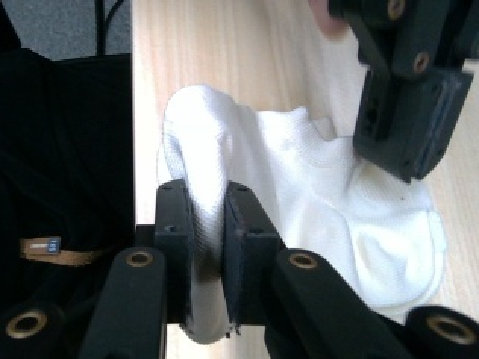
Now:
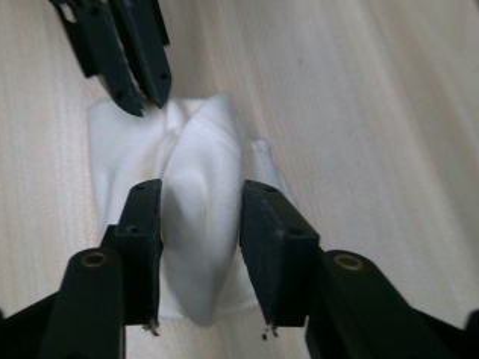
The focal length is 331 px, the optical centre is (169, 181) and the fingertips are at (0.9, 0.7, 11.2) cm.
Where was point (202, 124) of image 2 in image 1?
[444, 172]
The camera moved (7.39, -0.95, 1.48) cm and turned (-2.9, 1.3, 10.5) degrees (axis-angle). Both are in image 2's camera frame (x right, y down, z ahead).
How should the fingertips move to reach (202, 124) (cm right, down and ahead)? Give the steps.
Same point in image 1: (444, 172)
Lens distortion: small
Without the rotation = (444, 172) rotated by (2.9, -1.3, -10.5) degrees = (426, 107)
Shift in x = 426 - 202 = 224 px
Pixels from centre = 426 - 169 = 257 px
Depth = (focal length * move right - pixels from centre * move ahead) / shift = (331 * 7.39 - 257 * 1.48) / 224 = (2446.09 - 380.36) / 224 = 2065.73 / 224 = 9.2 cm
Right of the camera = (x - centre x) * depth / focal length = (202 - 169) * 9.2 / 331 = 0.9 cm
Down from the camera = (y - centre y) * depth / focal length = (124 - 181) * 9.2 / 331 = -1.6 cm
Offset = (right, down, depth) - fingertips = (0.9, -1.6, 9.2) - (0.9, 0.7, 11.2) = (0.0, -2.3, -2.0) cm
Between the fingers? no
